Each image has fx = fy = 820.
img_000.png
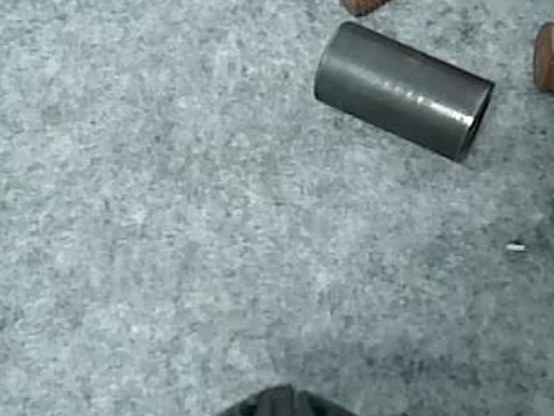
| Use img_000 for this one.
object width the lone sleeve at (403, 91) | 1.7 cm |
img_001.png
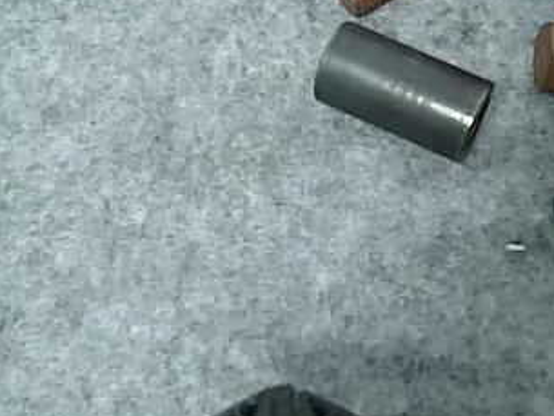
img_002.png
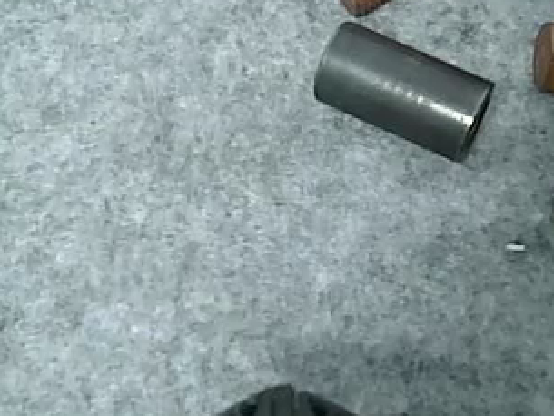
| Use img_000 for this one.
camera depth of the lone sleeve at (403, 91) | 16.4 cm |
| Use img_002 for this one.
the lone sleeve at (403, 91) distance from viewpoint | 16.4 cm |
